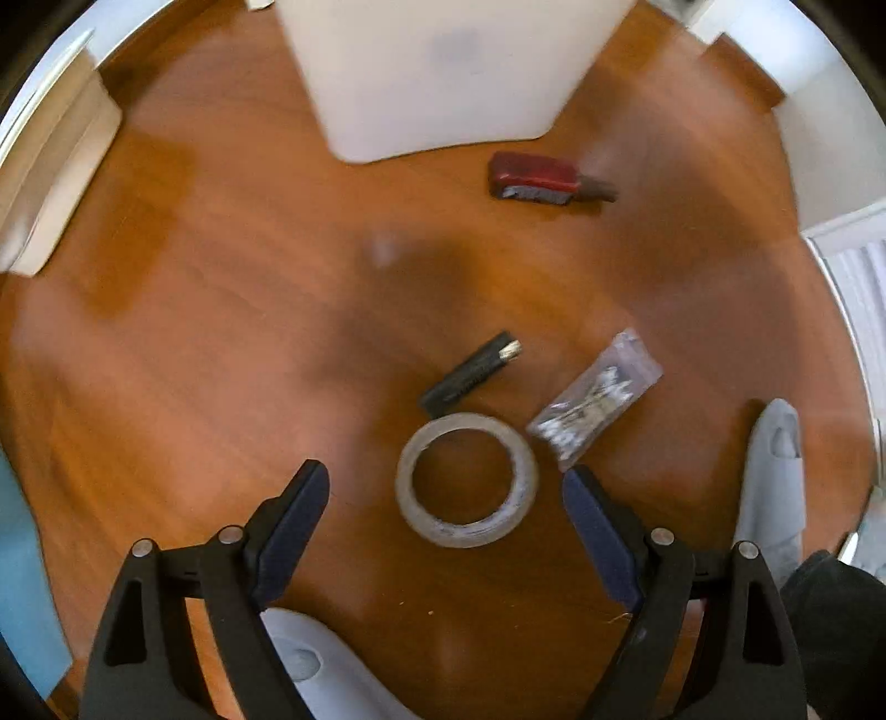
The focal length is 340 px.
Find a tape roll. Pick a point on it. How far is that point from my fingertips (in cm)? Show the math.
Where the fingertips would meet: at (443, 465), depth ≈ 13.1 cm
Tape roll: at (444, 533), depth ≈ 24.6 cm
Ahead = object depth − fingertip depth = 24.6 − 13.1 = 11.5 cm
Right of the fingertips ≈ 0.1 cm
Down from the fingertips ≈ 8.7 cm
Straight-line distance = √(ahead² + right² + down²) = √(11.5² + 0.1² + 8.7²) = 14.4 cm
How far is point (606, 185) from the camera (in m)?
0.265
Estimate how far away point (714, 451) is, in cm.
27.3
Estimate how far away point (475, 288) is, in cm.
26.0
